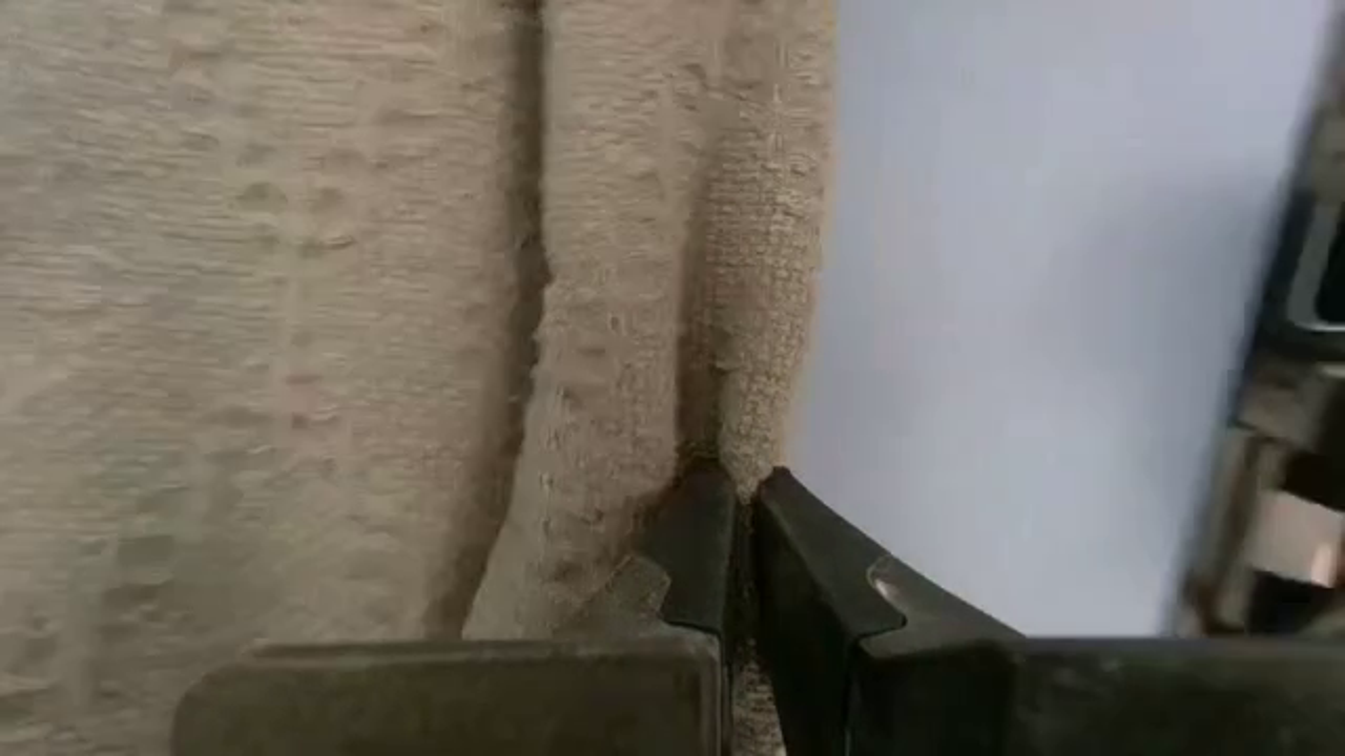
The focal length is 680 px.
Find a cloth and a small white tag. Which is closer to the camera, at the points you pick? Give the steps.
Cloth: at (412, 229), depth ≈ 10.1 cm
Small white tag: at (1295, 536), depth ≈ 14.8 cm
Compare the depths: 10.1 < 14.8
Answer: cloth
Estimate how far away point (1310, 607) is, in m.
0.148
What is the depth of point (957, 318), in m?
0.121
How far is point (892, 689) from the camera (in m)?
0.051
